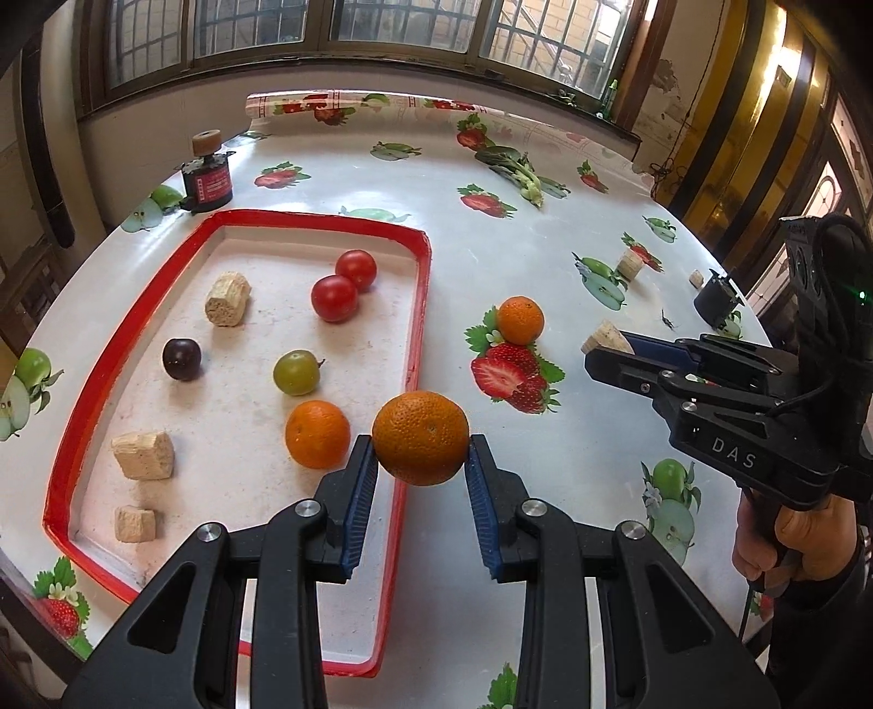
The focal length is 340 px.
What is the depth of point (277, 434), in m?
0.17
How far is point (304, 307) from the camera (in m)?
0.23
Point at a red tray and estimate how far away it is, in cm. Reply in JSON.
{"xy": [420, 305], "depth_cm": 22.1}
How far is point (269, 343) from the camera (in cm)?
20.9
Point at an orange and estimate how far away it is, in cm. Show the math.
Position in the image: (420, 437)
Edges: (371, 438), (469, 438)
Size in pixels = 469 - 371 = 98 px
Physical size ≈ 3.3 cm
Depth = focal length × physical size / size in pixels = 340 × 3.3 / 98 = 11.4 cm
